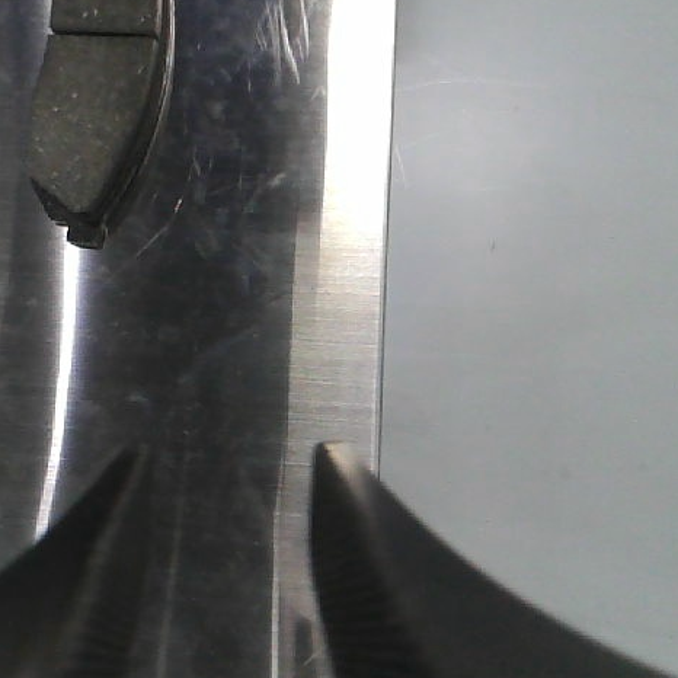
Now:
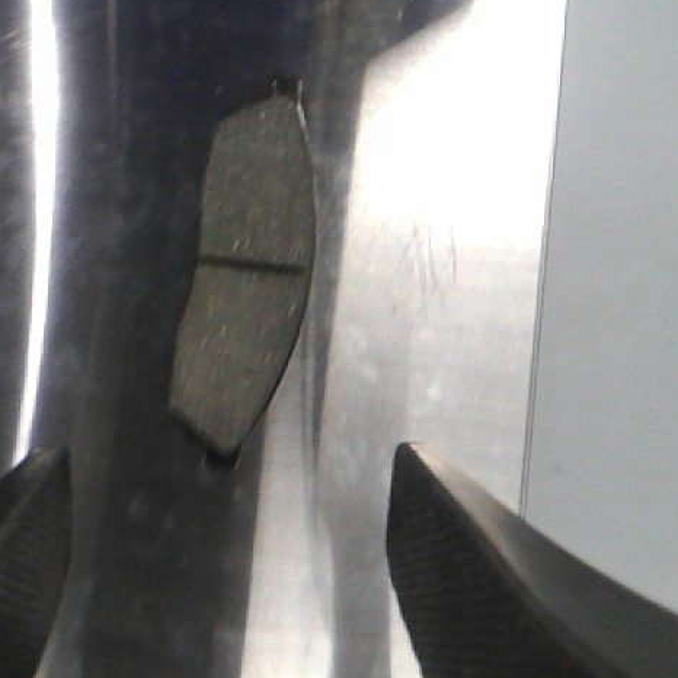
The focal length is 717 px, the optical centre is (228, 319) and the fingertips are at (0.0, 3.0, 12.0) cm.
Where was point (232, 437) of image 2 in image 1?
[83, 196]
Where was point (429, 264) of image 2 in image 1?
[284, 23]
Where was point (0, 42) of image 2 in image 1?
out of view
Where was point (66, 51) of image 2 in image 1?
out of view
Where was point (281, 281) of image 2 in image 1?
[129, 44]
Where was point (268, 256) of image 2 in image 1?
[116, 22]
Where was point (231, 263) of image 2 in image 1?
[81, 31]
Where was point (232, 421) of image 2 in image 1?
[83, 180]
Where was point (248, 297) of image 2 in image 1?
[97, 62]
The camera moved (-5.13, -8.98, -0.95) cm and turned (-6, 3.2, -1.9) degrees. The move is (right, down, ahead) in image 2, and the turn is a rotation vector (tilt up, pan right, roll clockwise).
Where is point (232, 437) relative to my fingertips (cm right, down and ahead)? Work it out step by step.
Same point in image 1: (83, 196)
Lens distortion: small
With the camera's turn undone = (83, 196) rotated by (6, -3.2, 1.9) degrees = (42, 109)
Shift in y = 109 - 437 = -328 px
Pixels from centre = 109 - 319 = -210 px
Depth = (focal length * move down - pixels from centre * move ahead) / shift = (717 * (-8.98) - (-210) * (-0.95)) / (-328) = (-6438.66 - 199.5) / (-328) = -6638.16 / (-328) = 20.2 cm
Right of the camera = (x - centre x) * depth / focal length = (232 - 228) * 20.2 / 717 = 0.1 cm
Down from the camera = (y - centre y) * depth / focal length = (437 - 319) * 20.2 / 717 = 3.3 cm
Offset = (right, down, depth) - fingertips = (0.1, 3.3, 20.2) - (0.0, 3.0, 12.0) = (0.1, 0.3, 8.2) cm
Between the fingers? no
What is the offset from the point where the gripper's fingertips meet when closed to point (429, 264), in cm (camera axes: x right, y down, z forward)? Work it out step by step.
Same point in image 1: (284, 23)
Lens distortion: small
With the camera's turn undone = (284, 23) rotated by (6, -3.2, 1.9) degrees = (257, -67)
Shift in y = -67 - 264 = -331 px
Pixels from centre = -67 - 319 = -386 px
Depth = (focal length * move down - pixels from centre * move ahead) / shift = (717 * (-8.98) - (-386) * (-0.95)) / (-331) = (-6438.66 - 366.7) / (-331) = -6805.36 / (-331) = 20.6 cm
Right of the camera = (x - centre x) * depth / focal length = (429 - 228) * 20.6 / 717 = 5.8 cm
Down from the camera = (y - centre y) * depth / focal length = (264 - 319) * 20.6 / 717 = -1.6 cm
Offset = (right, down, depth) - fingertips = (5.8, -1.6, 20.6) - (0.0, 3.0, 12.0) = (5.8, -4.6, 8.6) cm
Between the fingers? no
